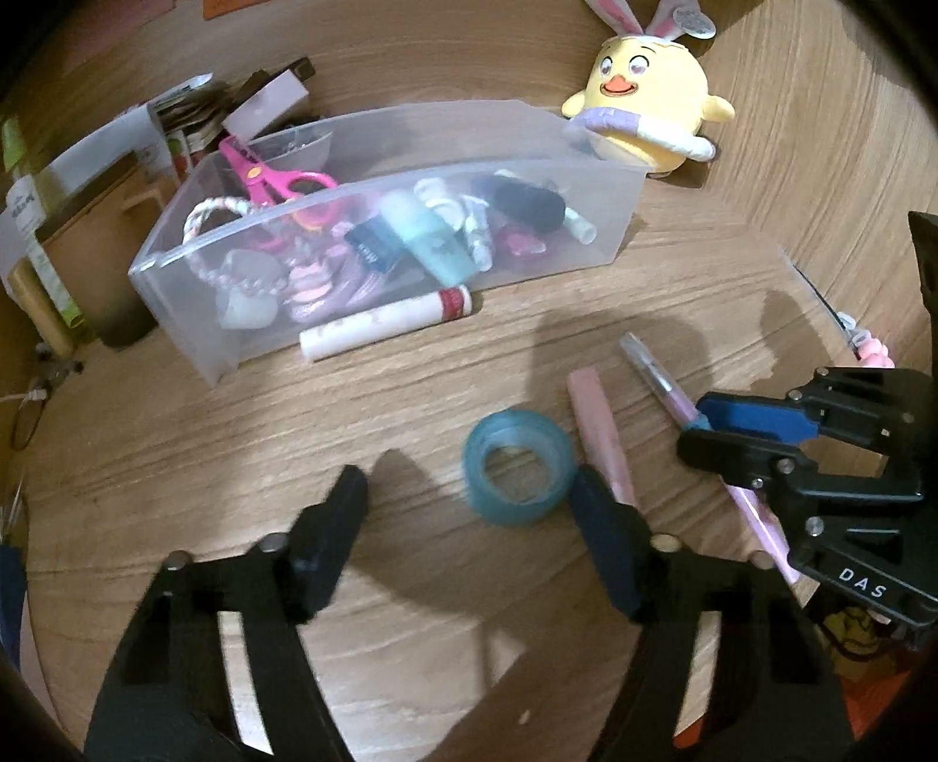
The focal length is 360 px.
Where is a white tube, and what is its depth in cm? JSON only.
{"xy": [387, 323], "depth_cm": 16.1}
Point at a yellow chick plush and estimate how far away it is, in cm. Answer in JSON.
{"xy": [645, 106], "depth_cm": 24.3}
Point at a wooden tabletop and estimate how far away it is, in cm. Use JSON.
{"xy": [206, 446], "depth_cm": 13.0}
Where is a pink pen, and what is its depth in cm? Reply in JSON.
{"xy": [675, 393], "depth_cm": 14.0}
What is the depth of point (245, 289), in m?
0.126
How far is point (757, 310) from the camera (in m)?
0.200
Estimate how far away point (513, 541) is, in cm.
11.6
